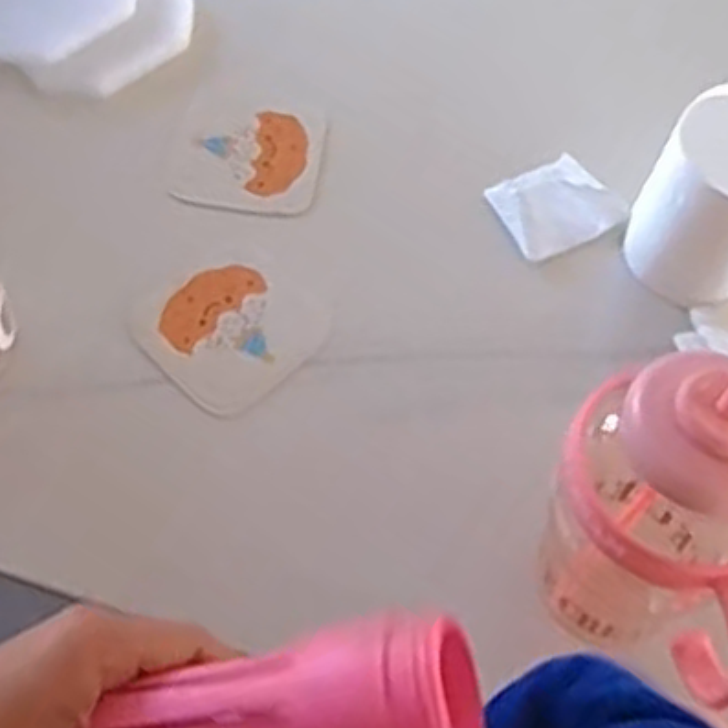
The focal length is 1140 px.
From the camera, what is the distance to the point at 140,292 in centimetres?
78.3

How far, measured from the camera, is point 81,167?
824mm

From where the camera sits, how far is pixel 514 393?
0.793 metres

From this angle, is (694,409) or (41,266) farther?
(41,266)

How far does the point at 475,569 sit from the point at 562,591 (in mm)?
106

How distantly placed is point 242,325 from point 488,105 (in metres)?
0.276

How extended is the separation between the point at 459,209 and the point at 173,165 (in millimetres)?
215

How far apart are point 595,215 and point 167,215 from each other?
309 mm

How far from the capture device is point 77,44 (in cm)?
85.7

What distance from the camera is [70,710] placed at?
0.390 metres

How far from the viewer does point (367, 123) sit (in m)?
0.868

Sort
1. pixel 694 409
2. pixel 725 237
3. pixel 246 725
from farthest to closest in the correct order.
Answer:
1. pixel 725 237
2. pixel 694 409
3. pixel 246 725

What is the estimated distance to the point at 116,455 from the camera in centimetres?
75.5

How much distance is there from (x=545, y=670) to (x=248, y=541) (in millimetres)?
385

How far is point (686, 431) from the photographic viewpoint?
51.7 cm

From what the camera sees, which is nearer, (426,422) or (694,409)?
(694,409)

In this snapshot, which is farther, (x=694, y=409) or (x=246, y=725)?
(x=694, y=409)

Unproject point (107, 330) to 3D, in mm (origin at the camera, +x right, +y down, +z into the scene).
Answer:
(-173, -23, 767)

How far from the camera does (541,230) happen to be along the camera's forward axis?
829 millimetres

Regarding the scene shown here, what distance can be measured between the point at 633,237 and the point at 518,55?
0.638 feet

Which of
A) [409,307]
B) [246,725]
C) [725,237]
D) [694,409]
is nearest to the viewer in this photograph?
[246,725]

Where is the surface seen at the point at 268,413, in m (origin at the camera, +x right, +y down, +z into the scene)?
(-0.064, 0.031, 0.766)

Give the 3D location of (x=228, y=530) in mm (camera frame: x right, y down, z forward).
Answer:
(-89, 106, 766)
